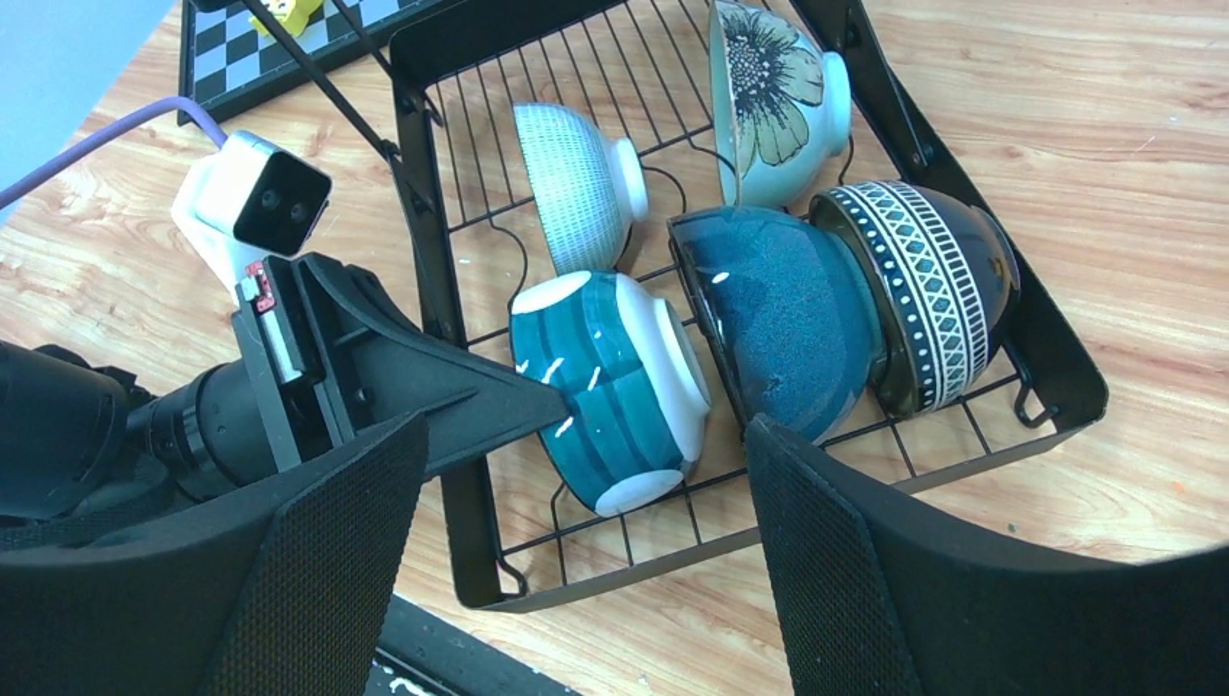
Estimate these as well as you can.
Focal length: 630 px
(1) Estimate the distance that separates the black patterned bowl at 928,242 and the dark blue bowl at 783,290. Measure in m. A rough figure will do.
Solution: 0.06
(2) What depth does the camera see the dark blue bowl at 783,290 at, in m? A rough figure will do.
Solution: 0.24
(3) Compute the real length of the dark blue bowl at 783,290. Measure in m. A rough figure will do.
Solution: 0.10
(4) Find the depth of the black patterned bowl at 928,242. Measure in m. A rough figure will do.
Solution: 0.24
